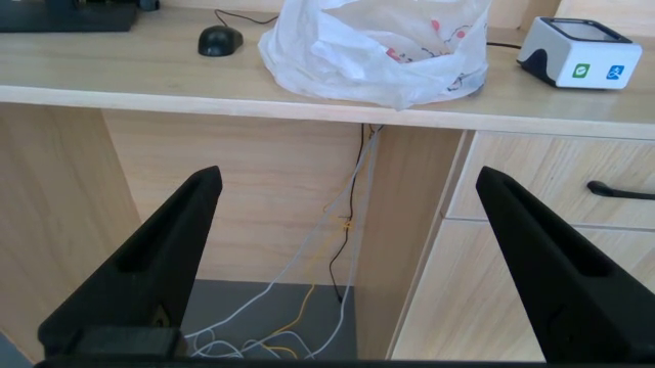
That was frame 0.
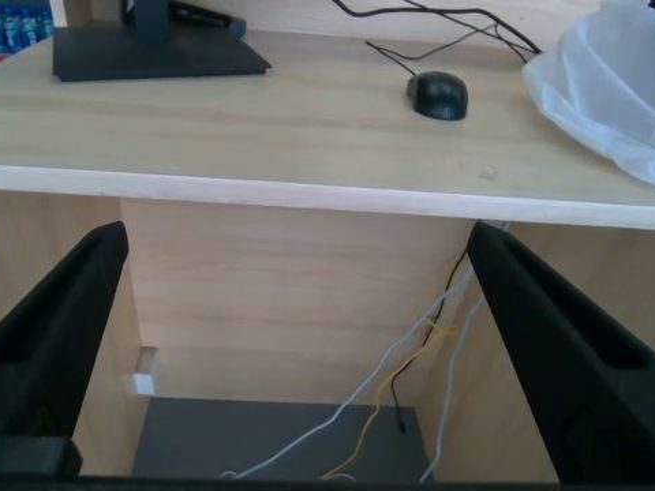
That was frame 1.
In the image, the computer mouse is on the right.
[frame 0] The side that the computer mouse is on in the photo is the left.
